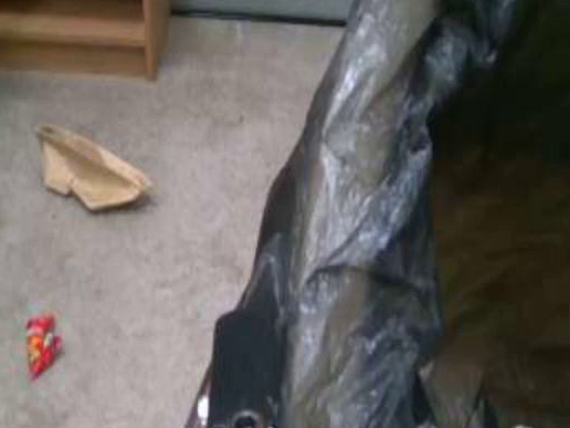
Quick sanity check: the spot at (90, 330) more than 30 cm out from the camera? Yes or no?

Yes

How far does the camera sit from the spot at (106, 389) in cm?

Approx. 59.6 cm

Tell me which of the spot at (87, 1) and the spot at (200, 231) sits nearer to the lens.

The spot at (200, 231)

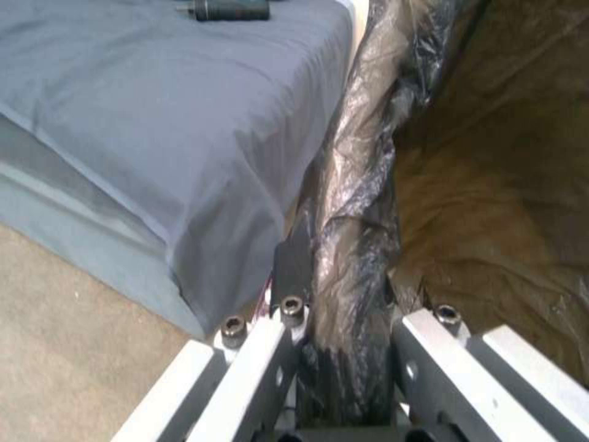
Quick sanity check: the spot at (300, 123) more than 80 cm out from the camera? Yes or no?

No

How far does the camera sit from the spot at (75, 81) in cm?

Approx. 39.9 cm

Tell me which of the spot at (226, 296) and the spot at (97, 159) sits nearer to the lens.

The spot at (97, 159)

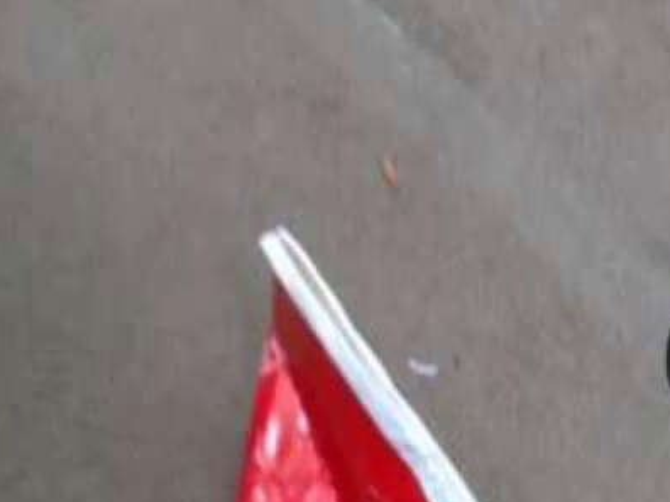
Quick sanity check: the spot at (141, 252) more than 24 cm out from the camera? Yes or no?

Yes

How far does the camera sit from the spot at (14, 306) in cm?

Approx. 29.2 cm

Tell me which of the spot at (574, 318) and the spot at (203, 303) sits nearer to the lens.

The spot at (203, 303)

